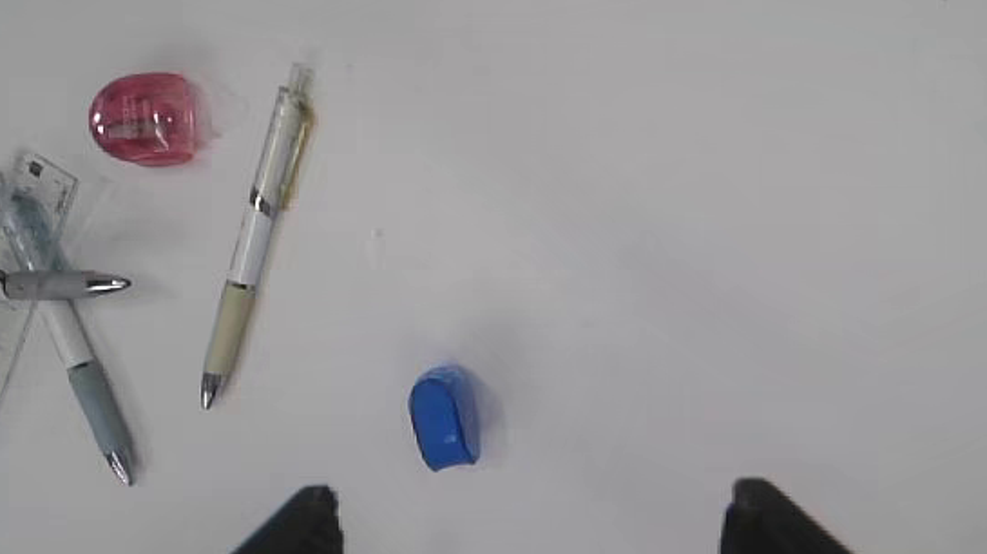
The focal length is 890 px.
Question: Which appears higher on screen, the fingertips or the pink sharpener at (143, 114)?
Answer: the pink sharpener at (143, 114)

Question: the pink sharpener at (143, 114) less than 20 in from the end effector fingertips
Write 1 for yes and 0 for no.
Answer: 1

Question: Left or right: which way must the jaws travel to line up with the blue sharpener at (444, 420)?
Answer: left

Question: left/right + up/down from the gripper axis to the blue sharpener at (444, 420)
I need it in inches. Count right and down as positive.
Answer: -1.1, 3.9

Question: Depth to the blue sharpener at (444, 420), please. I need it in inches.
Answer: 13.2

